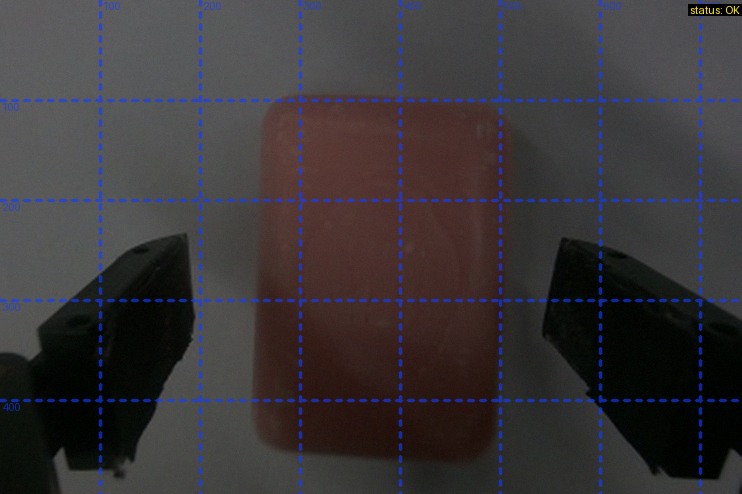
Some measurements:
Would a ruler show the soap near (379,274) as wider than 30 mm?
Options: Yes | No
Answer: Yes
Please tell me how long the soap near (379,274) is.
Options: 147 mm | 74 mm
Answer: 74 mm
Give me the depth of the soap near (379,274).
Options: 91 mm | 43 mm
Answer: 91 mm
